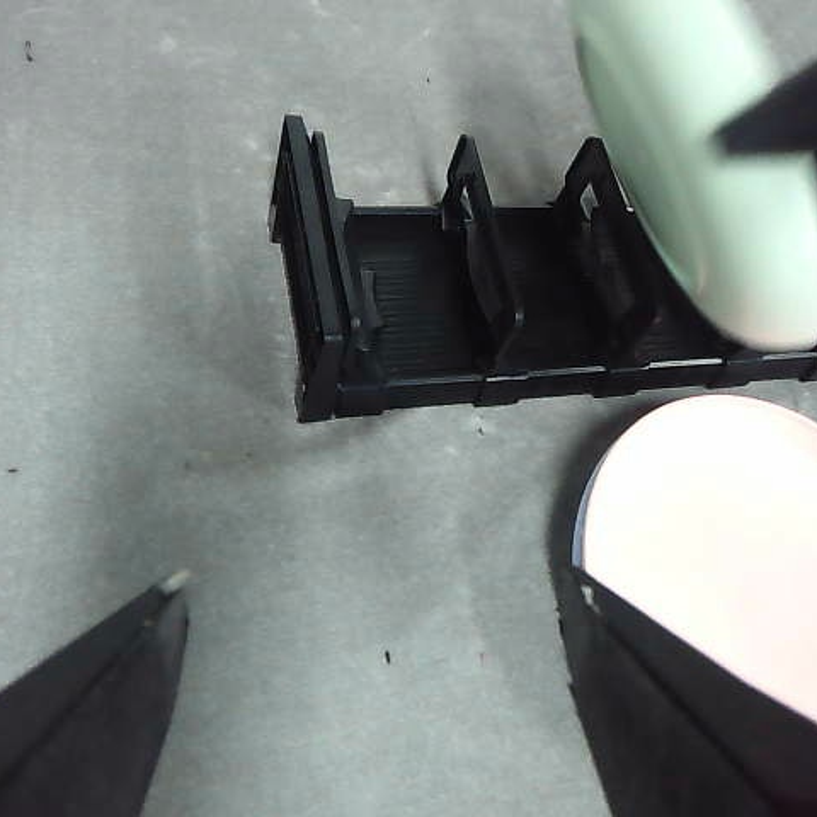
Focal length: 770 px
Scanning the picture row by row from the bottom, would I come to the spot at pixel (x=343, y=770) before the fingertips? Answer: yes
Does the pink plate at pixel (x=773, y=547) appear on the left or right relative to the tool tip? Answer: right
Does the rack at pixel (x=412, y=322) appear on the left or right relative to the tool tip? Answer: right
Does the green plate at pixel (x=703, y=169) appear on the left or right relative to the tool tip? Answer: right
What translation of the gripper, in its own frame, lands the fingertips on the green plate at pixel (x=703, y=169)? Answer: right 9.0 cm, up 5.8 cm, forward 12.1 cm
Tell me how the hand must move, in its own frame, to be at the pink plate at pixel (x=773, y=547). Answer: right 20.1 cm, down 13.3 cm, forward 24.1 cm
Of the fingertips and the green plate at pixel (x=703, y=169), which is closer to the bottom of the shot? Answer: the fingertips
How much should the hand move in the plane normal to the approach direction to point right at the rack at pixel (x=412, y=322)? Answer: right 1.8 cm, down 2.8 cm
